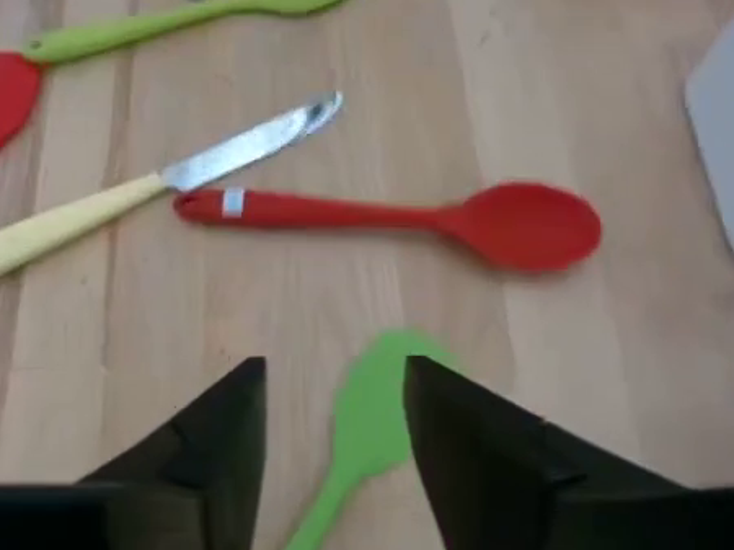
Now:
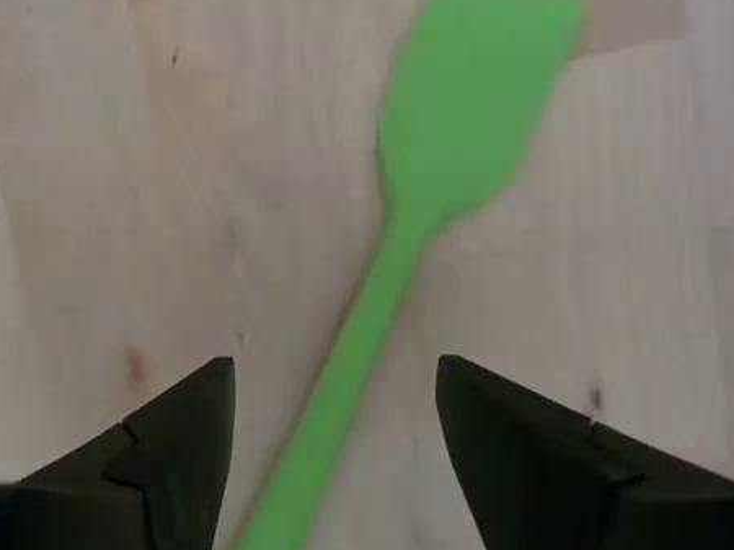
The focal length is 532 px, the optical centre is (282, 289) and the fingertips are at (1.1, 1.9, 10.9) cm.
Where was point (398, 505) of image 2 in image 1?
out of view
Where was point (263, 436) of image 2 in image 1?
out of view
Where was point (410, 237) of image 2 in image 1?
[343, 479]
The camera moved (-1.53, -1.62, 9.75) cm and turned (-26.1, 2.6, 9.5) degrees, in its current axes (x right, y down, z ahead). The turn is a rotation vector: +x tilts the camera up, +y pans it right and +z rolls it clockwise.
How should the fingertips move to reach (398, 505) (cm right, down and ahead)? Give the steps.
Match in image 1: out of view, so can't triangulate
Depth by eye ≈ 15.6 cm
Right of the camera = (x − centre x) × depth / focal length = (398 − 282) × 15.6 / 532 = 3.4 cm
Down from the camera = (y − centre y) × depth / focal length = (505 − 289) × 15.6 / 532 = 6.3 cm
From the fingertips = (right, down, depth) − fingertips = (3.4, 6.3, 15.6) − (1.1, 1.9, 10.9) = (2.3, 4.4, 4.7) cm
Is that point where the fingertips would close? no
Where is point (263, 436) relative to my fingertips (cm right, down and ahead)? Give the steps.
Match in image 1: out of view, so can't triangulate
Depth by eye ≈ 15.5 cm
Right of the camera = (x − centre x) × depth / focal length = (263 − 282) × 15.5 / 532 = -0.6 cm
Down from the camera = (y − centre y) × depth / focal length = (436 − 289) × 15.5 / 532 = 4.3 cm
From the fingertips = (right, down, depth) − fingertips = (-0.6, 4.3, 15.5) − (1.1, 1.9, 10.9) = (-1.7, 2.4, 4.6) cm
Is that point where the fingertips would close? no
